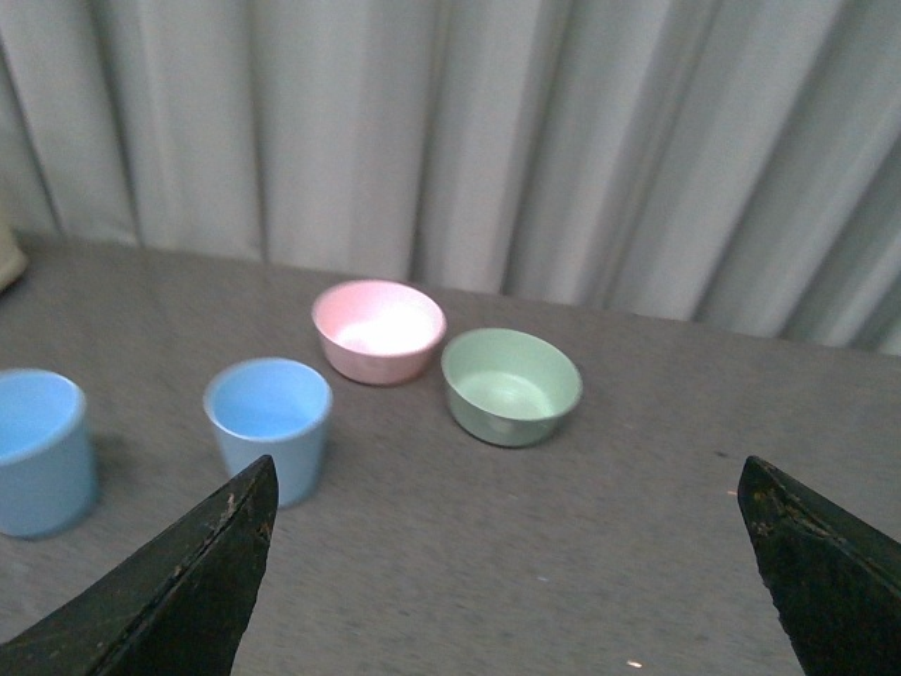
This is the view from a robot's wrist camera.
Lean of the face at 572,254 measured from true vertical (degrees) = 2
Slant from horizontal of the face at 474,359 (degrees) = 69
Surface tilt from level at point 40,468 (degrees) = 81
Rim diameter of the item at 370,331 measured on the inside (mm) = 117
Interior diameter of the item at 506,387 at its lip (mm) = 114
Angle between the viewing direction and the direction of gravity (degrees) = 55
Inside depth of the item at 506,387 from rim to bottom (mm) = 44
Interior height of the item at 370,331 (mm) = 45
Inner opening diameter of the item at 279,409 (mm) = 70
